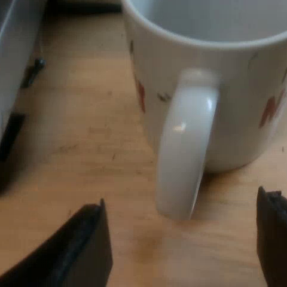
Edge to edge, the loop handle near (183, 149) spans 1.7 centimeters.
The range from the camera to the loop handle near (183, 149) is 12.7 centimeters.
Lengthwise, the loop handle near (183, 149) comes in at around 6.0 centimeters.
